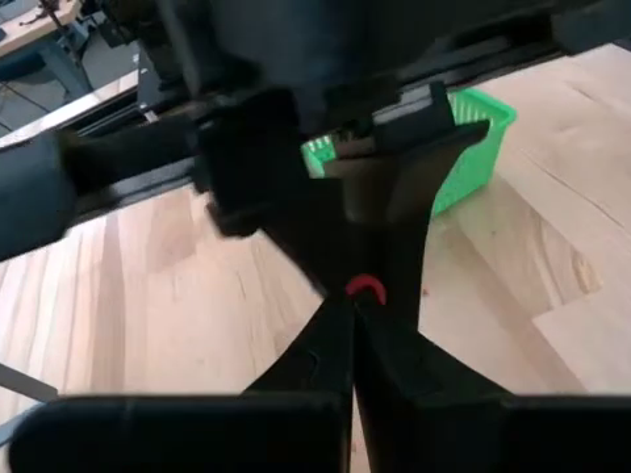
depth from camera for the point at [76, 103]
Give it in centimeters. ~66 cm
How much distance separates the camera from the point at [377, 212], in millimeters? ~118 mm
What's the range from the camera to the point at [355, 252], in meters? ~0.12 m
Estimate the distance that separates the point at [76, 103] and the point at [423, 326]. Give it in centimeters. ~65 cm
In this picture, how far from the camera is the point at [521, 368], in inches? ~8 in
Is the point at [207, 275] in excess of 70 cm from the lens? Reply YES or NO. NO
